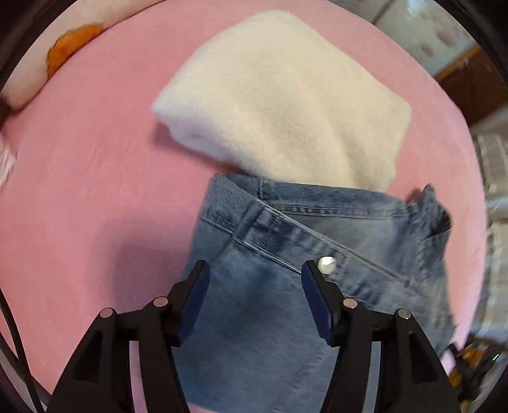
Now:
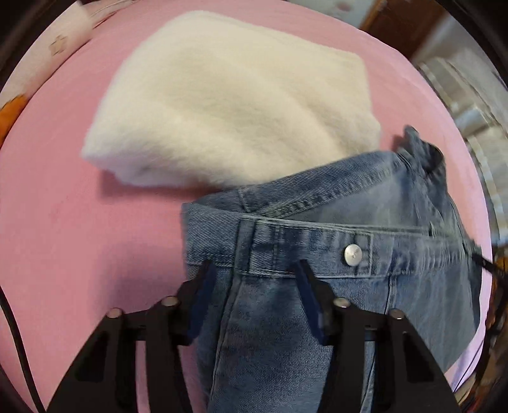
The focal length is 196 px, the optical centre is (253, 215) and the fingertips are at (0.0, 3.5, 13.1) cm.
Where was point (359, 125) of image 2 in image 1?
[376, 167]
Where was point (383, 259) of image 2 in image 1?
[349, 281]
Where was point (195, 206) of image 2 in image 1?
[223, 178]
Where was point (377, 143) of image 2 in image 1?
[386, 188]
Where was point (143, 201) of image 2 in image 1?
[185, 159]
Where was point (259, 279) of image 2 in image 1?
[247, 250]
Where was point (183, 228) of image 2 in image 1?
[208, 191]
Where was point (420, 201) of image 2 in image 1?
[412, 254]
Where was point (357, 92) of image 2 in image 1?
[388, 138]
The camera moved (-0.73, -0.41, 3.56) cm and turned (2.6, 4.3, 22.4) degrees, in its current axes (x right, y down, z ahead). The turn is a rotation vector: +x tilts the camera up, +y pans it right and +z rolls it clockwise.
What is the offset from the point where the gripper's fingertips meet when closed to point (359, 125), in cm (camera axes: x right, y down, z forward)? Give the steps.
Same point in image 1: (376, 167)
Lens distortion: too large to triangulate
Estimated depth ≈ 14.3 cm
Right of the camera ≈ 9.5 cm
Down from the camera ≈ -8.0 cm
From the fingertips = (right, down, depth) - fingertips = (9.5, -8.0, 14.3) - (0.0, 3.5, 13.1) = (9.5, -11.5, 1.2) cm
If I closed now, would that point be between the fingertips? no
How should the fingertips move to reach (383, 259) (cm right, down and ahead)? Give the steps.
Same point in image 1: (349, 281)
Lens distortion: too large to triangulate
Estimated depth ≈ 13.7 cm
Right of the camera ≈ 11.1 cm
Down from the camera ≈ 3.8 cm
From the fingertips = (right, down, depth) - fingertips = (11.1, 3.8, 13.7) - (0.0, 3.5, 13.1) = (11.1, 0.3, 0.6) cm
If I closed now, would that point be between the fingertips? no
